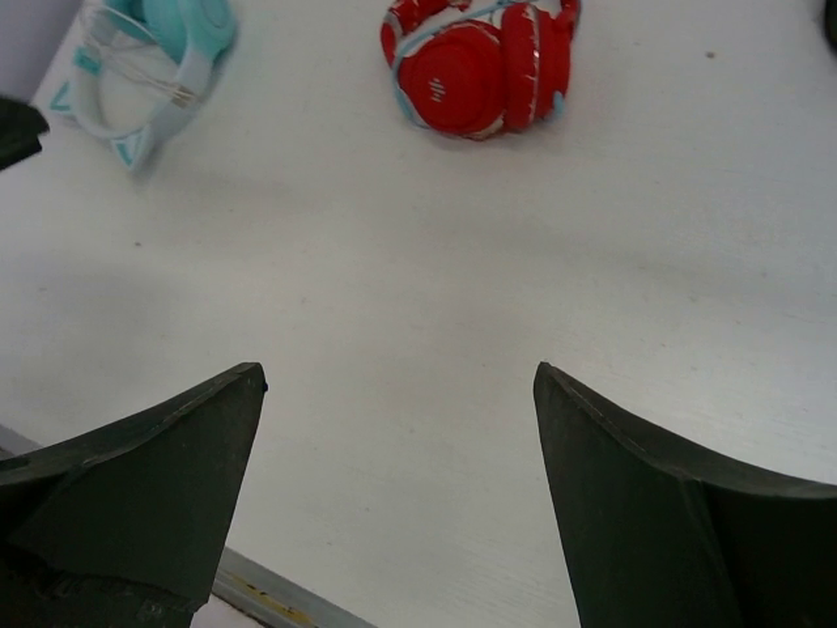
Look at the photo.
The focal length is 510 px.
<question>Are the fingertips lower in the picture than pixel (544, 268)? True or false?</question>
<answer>True</answer>
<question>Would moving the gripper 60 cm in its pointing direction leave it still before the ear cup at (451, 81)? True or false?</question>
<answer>False</answer>
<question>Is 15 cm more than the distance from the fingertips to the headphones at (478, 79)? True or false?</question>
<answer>False</answer>
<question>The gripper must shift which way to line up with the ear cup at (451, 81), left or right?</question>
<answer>right</answer>
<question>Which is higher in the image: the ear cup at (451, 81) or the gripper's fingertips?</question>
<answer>The ear cup at (451, 81)</answer>
